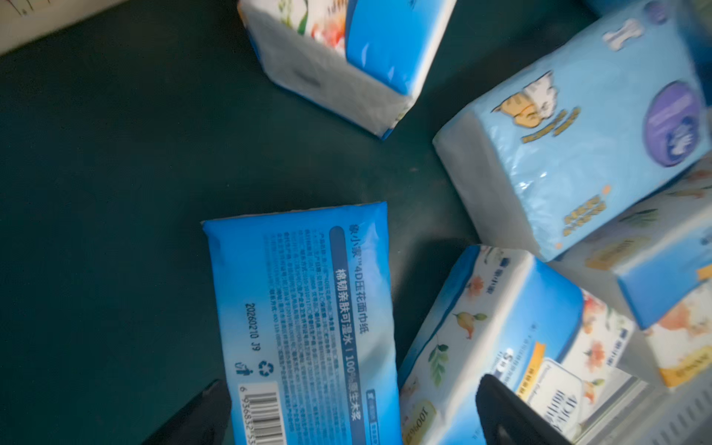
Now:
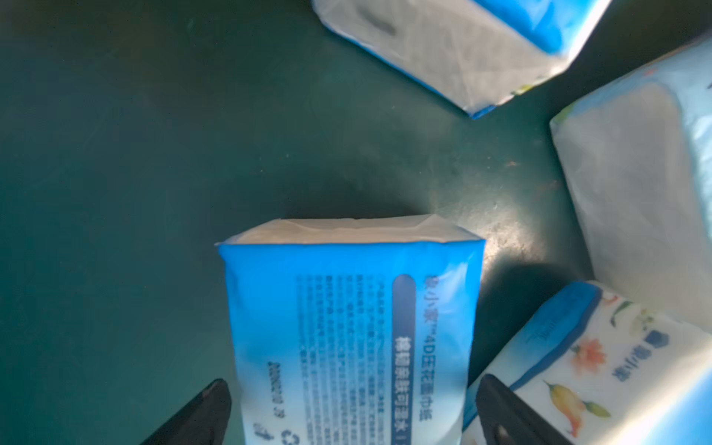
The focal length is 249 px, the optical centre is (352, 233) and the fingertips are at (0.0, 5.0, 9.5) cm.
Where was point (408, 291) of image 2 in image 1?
[339, 237]
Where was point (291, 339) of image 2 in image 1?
[262, 282]
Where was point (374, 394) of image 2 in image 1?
[326, 316]
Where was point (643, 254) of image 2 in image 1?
[497, 216]
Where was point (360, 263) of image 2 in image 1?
[306, 222]
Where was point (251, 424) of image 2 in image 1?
[233, 364]
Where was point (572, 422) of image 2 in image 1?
[469, 331]
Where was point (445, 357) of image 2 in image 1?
[371, 282]
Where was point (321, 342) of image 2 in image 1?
[284, 280]
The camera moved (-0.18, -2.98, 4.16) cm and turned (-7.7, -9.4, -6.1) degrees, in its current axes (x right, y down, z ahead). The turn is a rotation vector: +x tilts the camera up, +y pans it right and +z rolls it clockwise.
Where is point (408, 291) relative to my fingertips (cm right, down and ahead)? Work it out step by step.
Same point in image 1: (339, 237)
Lens distortion: small
Corrected for the turn = (339, 237) rotated by (7.7, 9.4, 6.1) degrees = (381, 204)
Shift in y = 204 - 291 = -87 px
Pixels from centre = 204 - 233 = -29 px
Depth = (focal length · move down - pixels from centre · move ahead) / shift = (249 · (-2.98) - (-29) · 4.16) / (-87) = (-742.02 - (-120.64)) / (-87) = -621.38 / (-87) = 7.1 cm
Right of the camera ≈ 1.6 cm
Down from the camera ≈ 1.5 cm
Offset = (right, down, depth) - fingertips = (1.6, 1.5, 7.1) - (0.0, 5.0, 9.5) = (1.6, -3.5, -2.4) cm
Would closing now pinch that exact spot? no
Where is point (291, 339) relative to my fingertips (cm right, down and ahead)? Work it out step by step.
Same point in image 1: (262, 282)
Lens distortion: small
Corrected for the turn = (262, 282) rotated by (7.7, 9.4, 6.1) degrees = (304, 239)
Shift in y = 239 - 339 = -100 px
Pixels from centre = 239 - 233 = 6 px
Depth = (focal length · move down - pixels from centre · move ahead) / shift = (249 · (-2.98) - 6 · 4.16) / (-100) = (-742.02 - 24.96) / (-100) = -766.98 / (-100) = 7.7 cm
Right of the camera ≈ -1.9 cm
Down from the camera ≈ 3.0 cm
Offset = (right, down, depth) - fingertips = (-1.9, 3.0, 7.7) - (0.0, 5.0, 9.5) = (-1.9, -2.0, -1.8) cm
Would closing now pinch that exact spot? no
